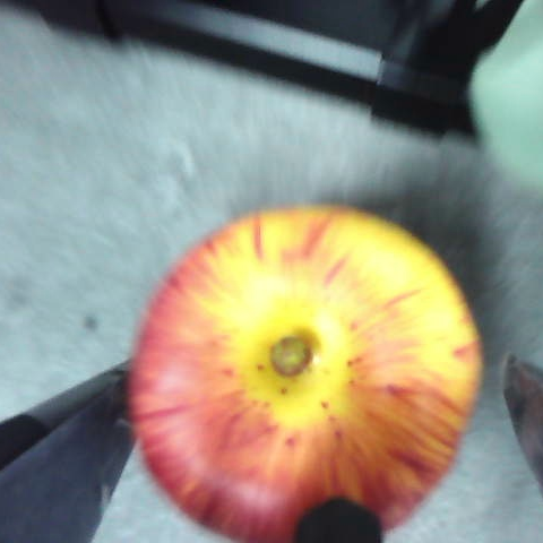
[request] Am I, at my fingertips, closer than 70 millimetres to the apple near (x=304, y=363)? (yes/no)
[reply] Yes
